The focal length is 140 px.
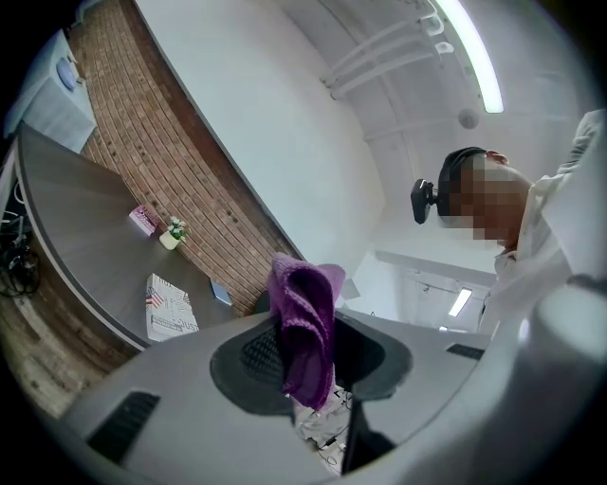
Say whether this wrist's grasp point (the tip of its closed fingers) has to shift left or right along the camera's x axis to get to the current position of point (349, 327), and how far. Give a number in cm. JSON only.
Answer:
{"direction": "right", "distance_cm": 1.8}

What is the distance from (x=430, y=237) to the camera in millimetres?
1316

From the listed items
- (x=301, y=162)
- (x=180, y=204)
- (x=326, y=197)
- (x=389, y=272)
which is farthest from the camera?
(x=389, y=272)

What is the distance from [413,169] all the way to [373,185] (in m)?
0.60

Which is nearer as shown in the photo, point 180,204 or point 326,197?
point 180,204

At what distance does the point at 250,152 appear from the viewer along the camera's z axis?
868mm

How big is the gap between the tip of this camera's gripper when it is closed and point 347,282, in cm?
148.0

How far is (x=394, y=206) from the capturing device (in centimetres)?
202.6

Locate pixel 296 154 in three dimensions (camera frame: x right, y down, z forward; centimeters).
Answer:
(-8.8, -70.1, 108.0)

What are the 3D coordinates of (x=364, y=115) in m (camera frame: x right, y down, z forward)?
(0.746, -1.620, 1.435)

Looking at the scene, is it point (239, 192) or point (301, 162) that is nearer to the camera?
point (239, 192)

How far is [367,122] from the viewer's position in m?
1.49

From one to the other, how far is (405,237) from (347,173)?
40.06 inches

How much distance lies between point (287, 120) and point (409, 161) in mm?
1592

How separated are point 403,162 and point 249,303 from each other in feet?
8.03

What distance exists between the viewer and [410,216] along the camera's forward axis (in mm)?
1698

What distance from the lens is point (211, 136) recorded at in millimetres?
785

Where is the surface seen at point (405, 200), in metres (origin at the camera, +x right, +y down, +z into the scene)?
(1.505, -0.604, 1.907)

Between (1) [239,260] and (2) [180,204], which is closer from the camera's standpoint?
(2) [180,204]

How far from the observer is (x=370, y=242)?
5.547ft

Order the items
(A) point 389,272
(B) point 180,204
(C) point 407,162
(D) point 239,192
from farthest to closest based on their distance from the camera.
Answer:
(A) point 389,272
(C) point 407,162
(D) point 239,192
(B) point 180,204

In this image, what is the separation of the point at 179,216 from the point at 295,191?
0.87 meters

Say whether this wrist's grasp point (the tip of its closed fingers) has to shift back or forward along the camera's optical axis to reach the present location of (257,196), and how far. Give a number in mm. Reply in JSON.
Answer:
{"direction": "forward", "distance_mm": 879}

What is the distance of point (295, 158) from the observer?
3.551ft

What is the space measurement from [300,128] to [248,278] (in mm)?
1369

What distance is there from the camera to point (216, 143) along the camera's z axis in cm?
82.2

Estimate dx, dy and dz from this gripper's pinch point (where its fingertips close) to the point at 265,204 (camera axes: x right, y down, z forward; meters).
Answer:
(-0.313, -0.313, 0.893)
